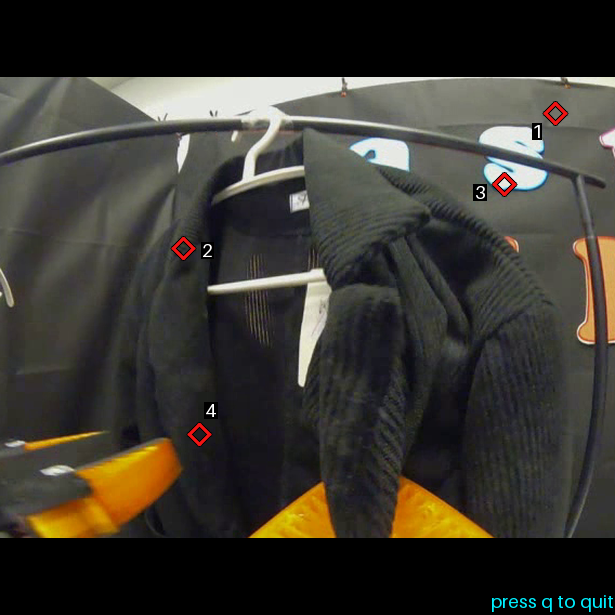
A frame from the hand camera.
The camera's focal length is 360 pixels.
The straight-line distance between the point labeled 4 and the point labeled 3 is 0.938 m.
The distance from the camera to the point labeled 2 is 0.262 m.
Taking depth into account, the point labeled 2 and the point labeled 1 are 1.095 m apart.
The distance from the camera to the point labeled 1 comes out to 0.677 m.
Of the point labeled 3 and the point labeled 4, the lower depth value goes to the point labeled 4.
